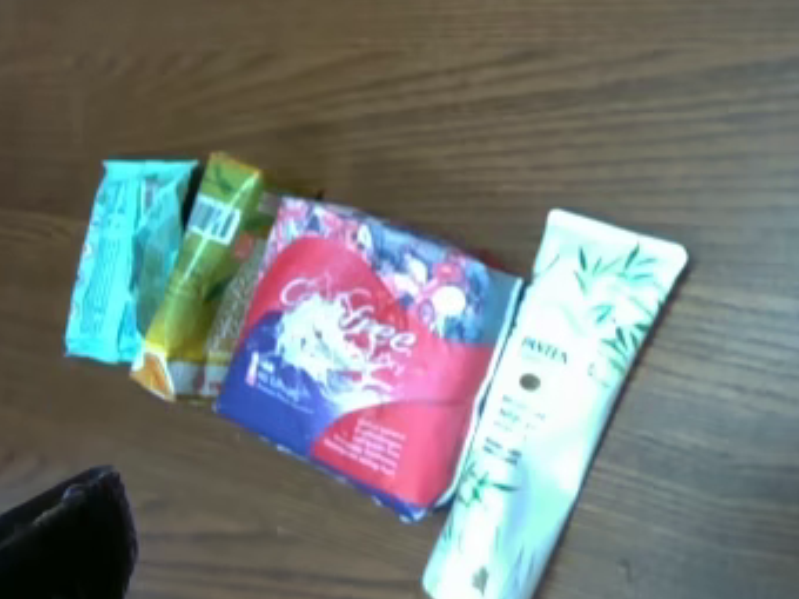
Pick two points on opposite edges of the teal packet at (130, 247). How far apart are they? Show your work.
Physical span: about 12.7 cm
Edges: (104, 361), (151, 162)
Span in pixels = sqrt((151 - 104)^2 + (361 - 162)^2) = 204 px
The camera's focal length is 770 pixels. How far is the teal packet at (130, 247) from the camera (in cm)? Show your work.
Depth = focal length * physical span / span in pixels = 770 * 12.7 / 204 = 47.9 cm
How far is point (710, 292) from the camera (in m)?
0.36
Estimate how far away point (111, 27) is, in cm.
55.7
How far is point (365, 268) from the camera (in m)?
0.36
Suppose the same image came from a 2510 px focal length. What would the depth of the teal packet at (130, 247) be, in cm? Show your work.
Depth = focal length * physical span / span in pixels = 2510 * 12.7 / 204 = 156.3 cm
